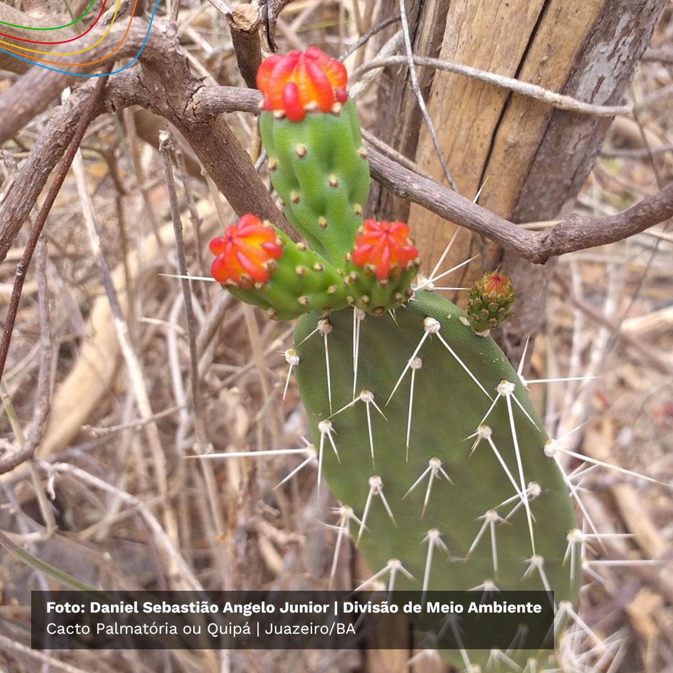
> How far is the cactus at pixel (400,368) from where the picture was taken (cm)? Number only.
18.5
